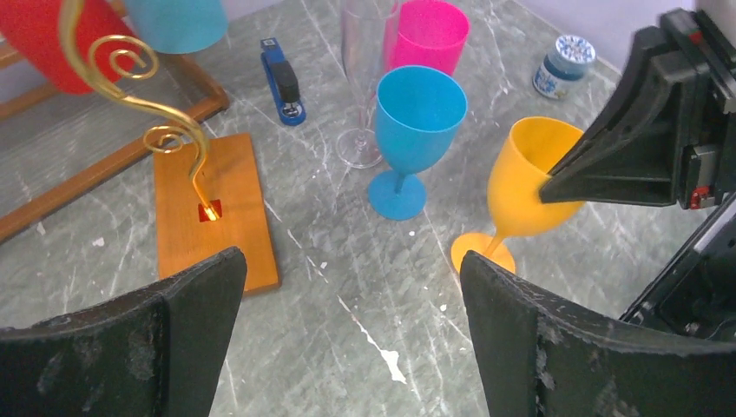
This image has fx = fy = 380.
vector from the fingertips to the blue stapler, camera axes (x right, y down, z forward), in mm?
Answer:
(-114, -210, 352)
